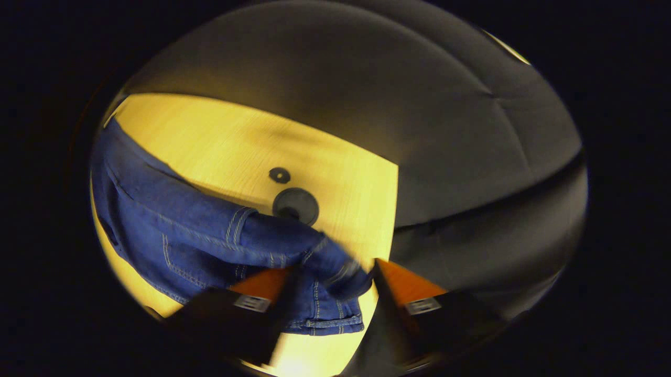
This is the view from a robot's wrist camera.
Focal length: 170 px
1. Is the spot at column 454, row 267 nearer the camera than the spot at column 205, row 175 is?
no
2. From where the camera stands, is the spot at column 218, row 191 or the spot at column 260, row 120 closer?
spot at column 218, row 191
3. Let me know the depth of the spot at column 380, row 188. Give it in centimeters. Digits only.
30.5
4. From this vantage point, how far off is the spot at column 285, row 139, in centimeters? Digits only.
29.2
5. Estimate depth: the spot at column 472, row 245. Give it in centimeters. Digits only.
32.0
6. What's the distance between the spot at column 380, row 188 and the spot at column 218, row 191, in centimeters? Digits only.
29.0
